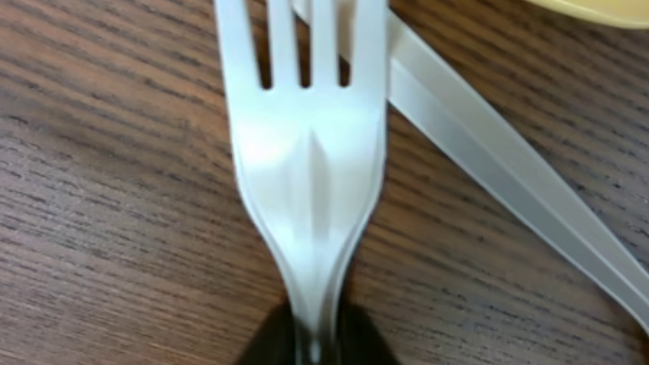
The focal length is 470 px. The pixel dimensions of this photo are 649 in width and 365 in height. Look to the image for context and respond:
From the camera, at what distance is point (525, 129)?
8.3cm

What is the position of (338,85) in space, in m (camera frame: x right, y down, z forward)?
(0.002, -0.016, 0.077)

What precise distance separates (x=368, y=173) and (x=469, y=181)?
2.0 cm

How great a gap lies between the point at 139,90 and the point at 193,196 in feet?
0.07

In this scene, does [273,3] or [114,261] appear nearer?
[273,3]

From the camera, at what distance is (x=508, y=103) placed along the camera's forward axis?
0.266 feet

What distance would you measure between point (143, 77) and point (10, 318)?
0.06 meters

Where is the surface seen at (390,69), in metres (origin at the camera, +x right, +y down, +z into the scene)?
(0.011, -0.019, 0.078)

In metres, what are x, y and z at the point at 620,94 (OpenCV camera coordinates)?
(0.052, -0.015, 0.080)

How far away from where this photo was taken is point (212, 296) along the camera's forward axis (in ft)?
0.32

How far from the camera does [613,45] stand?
0.08m

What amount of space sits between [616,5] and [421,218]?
4.7 cm

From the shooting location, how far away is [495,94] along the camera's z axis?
0.264 feet

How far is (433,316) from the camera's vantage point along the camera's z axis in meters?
0.10

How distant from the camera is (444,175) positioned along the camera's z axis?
0.09 m

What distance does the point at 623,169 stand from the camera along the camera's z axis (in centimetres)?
8.6

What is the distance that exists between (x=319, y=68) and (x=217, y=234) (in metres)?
0.04

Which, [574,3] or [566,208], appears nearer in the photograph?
[574,3]

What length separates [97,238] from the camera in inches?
3.60

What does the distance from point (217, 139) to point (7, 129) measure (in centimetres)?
3.8
